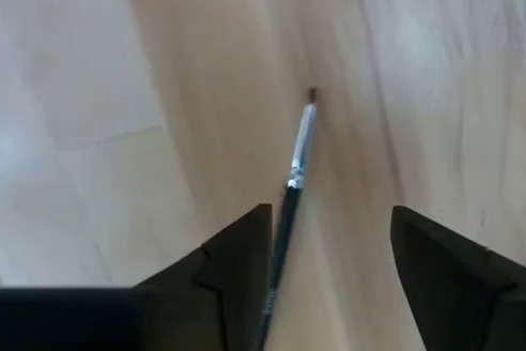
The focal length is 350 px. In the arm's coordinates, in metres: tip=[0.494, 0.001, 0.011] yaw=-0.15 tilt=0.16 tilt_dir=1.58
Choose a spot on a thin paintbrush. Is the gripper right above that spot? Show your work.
Thin paintbrush: pixel (295, 183)
Going straight down, the gripper lands at: (330, 199)
Offset right in the picture ≈ -0.013 m
Offset up in the picture ≈ 0.006 m
Picture right, in the arm's axes = (cos(yaw), sin(yaw)) = (cos(-0.15), sin(-0.15)) = (0.989, -0.149)
Picture up, in the arm's axes = (-sin(yaw), cos(yaw)) = (0.149, 0.989)
Move = offset right × picture right + offset up × picture up = -0.013 × (0.989, -0.149) + 0.006 × (0.149, 0.989) = (-0.012, 0.008) m
Goal = tip + move = (0.494, 0.001) + (-0.012, 0.008) = (0.482, 0.009) m
Length of the move = √((-0.012)² + 0.008²) = 0.014 m
Lined up (within 0.02 m)? 0.014 < 0.02, so yes
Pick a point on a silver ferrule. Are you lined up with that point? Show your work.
Silver ferrule: pixel (300, 154)
Going straight down, the gripper lands at: (330, 199)
Offset right in the picture ≈ -0.011 m
Offset up in the picture ≈ 0.017 m
Picture right, in the arm's axes = (cos(yaw), sin(yaw)) = (cos(-0.15), sin(-0.15)) = (0.989, -0.149)
Picture up, in the arm's axes = (-sin(yaw), cos(yaw)) = (0.149, 0.989)
Move = offset right × picture right + offset up × picture up = -0.011 × (0.989, -0.149) + 0.017 × (0.149, 0.989) = (-0.008, 0.018) m
Goal = tip + move = (0.494, 0.001) + (-0.008, 0.018) = (0.486, 0.019) m
Length of the move = √((-0.008)² + 0.018²) = 0.01970 m
Lined up (within 0.02 m)? 0.01970 < 0.02, so yes
